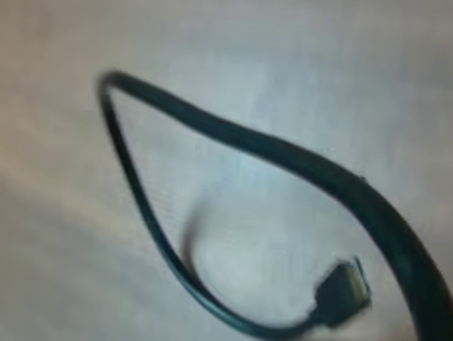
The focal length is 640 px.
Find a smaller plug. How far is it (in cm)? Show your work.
Location: (343, 294)
Edge pixels: (316, 320), (363, 273)
Span in pixels = sqrt((363 - 316)**2 + (320 - 273)**2) = 66 px
Real span ~ 2.4 cm
Depth = focal length * real span / span in pixels = 640 * 2.4 / 66 = 23.3 cm
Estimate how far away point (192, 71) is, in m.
0.31
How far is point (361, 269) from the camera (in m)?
0.23
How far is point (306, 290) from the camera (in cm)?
24.2
